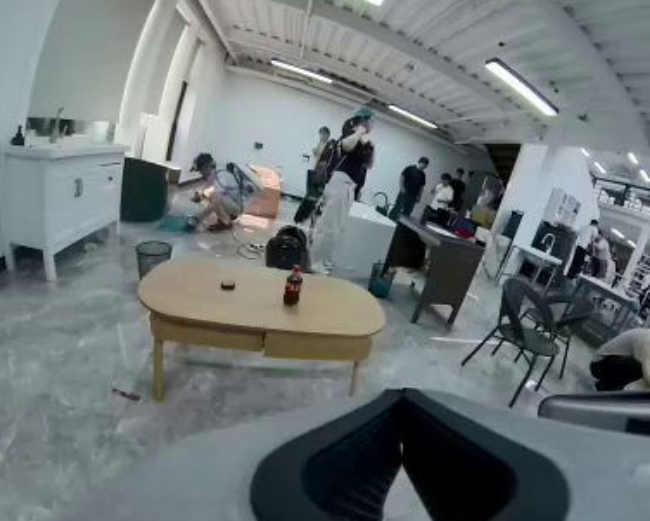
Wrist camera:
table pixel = (242, 303)
